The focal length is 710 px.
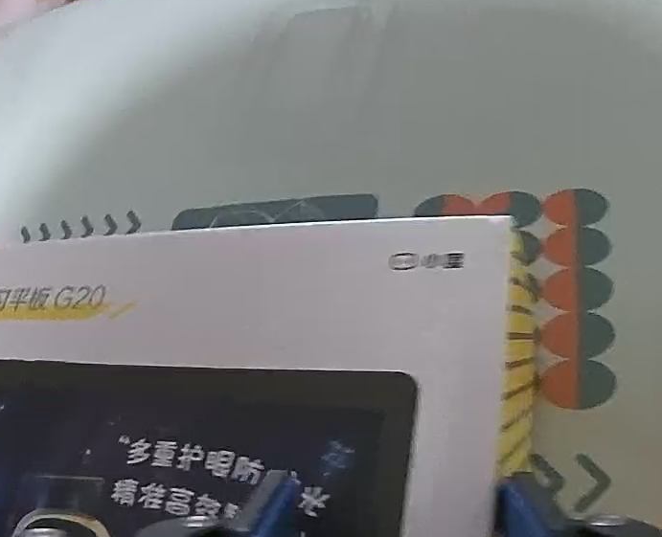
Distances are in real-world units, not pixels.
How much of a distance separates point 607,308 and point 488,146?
3.67 inches

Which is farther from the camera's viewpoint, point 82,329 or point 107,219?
point 107,219

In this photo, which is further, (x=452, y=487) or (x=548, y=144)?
(x=548, y=144)

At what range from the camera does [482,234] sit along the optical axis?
0.548 ft

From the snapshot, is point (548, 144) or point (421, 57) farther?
point (421, 57)

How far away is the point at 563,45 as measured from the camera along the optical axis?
319 mm

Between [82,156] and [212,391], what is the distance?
26.2cm

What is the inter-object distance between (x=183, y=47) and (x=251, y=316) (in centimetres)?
28.9

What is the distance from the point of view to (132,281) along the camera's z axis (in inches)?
7.67

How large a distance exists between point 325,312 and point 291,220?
0.470ft

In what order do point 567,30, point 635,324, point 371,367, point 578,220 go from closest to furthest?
point 371,367
point 635,324
point 578,220
point 567,30

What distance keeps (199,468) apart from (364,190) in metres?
0.173

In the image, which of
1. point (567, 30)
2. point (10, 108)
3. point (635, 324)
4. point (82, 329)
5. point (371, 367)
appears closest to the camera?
point (371, 367)

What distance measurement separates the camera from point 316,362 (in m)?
0.163

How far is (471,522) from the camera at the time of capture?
13.2 cm

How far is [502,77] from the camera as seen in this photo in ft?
1.046

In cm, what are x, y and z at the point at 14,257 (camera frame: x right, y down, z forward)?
(-10.5, -0.5, 22.0)

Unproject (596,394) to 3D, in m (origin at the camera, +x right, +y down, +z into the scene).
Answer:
(0.088, 0.042, 0.223)

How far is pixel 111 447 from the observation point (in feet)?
0.553

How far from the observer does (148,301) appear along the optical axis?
0.622ft

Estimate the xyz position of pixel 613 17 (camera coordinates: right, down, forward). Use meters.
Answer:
(0.138, -0.128, 0.321)

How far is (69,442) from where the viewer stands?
17.3 centimetres

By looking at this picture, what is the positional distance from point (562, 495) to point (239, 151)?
0.722 ft
